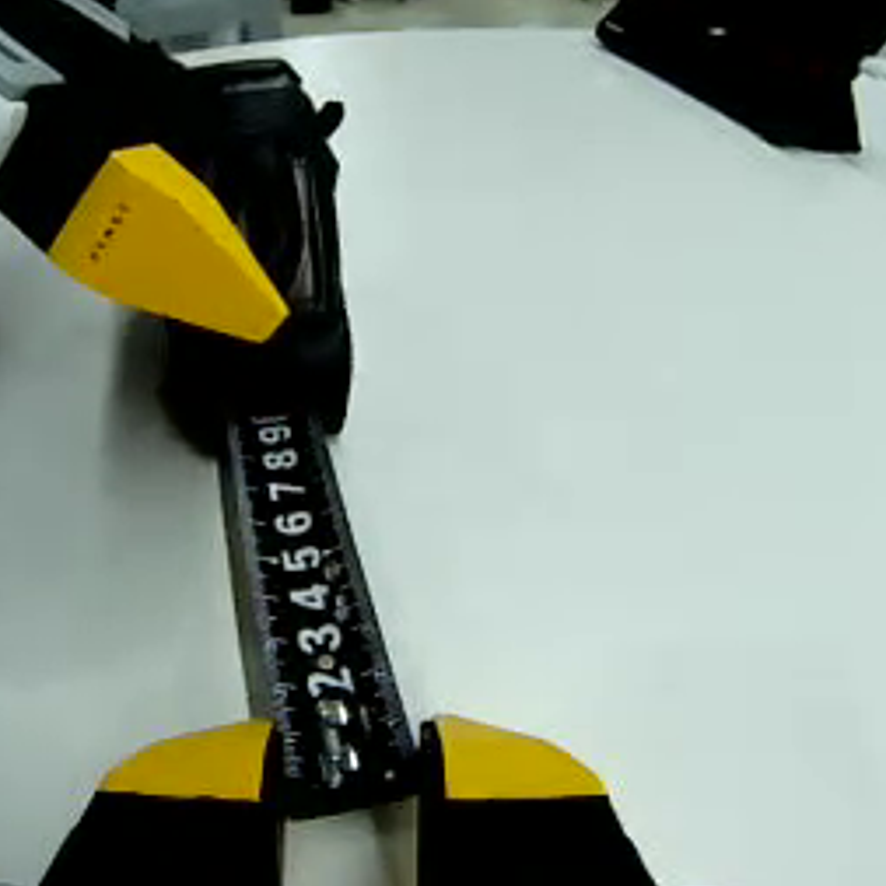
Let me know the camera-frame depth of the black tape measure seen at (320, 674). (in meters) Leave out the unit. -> 0.123
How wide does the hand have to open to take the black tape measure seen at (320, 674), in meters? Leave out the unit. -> 0.024
